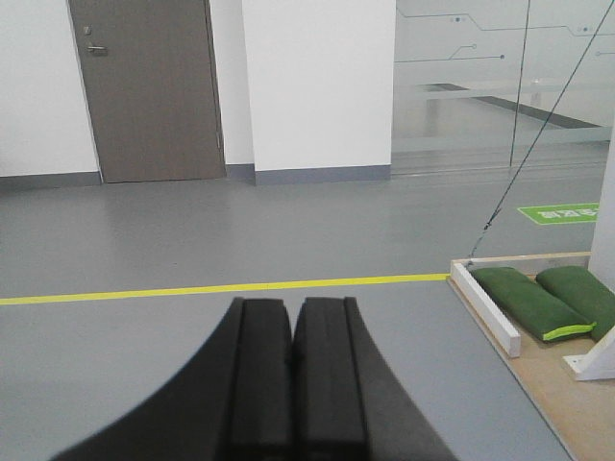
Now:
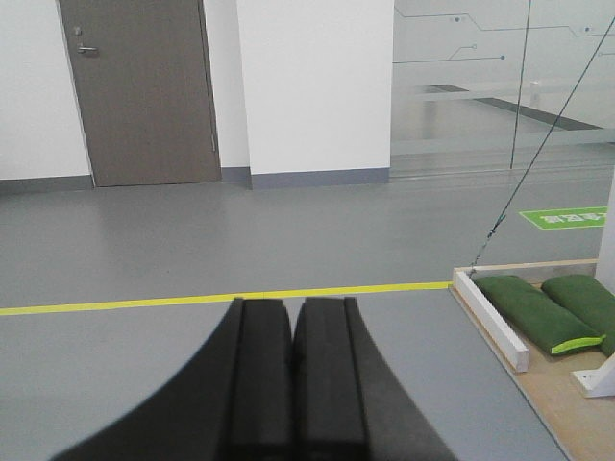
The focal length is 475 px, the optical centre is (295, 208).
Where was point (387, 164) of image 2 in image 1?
[388, 161]
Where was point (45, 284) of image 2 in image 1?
[57, 275]
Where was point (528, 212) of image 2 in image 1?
[525, 208]
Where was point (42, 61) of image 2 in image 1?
[52, 60]
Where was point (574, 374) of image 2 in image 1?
[564, 358]
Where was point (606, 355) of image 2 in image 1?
[595, 341]
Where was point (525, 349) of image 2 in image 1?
[517, 335]
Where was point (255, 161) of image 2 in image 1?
[259, 158]
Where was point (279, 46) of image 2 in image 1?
[283, 45]
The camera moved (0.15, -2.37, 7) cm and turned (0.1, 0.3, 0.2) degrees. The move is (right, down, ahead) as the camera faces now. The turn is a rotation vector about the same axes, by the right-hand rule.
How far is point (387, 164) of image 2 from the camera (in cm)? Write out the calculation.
Match in image 1: (388, 161)
Lens distortion: small
With the camera's turn undone = (388, 161) rotated by (-0.1, -0.3, -0.2) degrees = (385, 162)
Disparity in x = 385 - 387 = -2 px, too small to triangulate
Depth ≈ 328.9 cm
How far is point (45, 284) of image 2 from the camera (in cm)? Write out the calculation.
Match in image 1: (57, 275)
Lens distortion: small
With the camera's turn undone = (57, 275) rotated by (-0.1, -0.3, -0.2) degrees = (54, 277)
Disparity in x = 54 - 45 = 9 px, too small to triangulate
Depth ≈ 213.6 cm
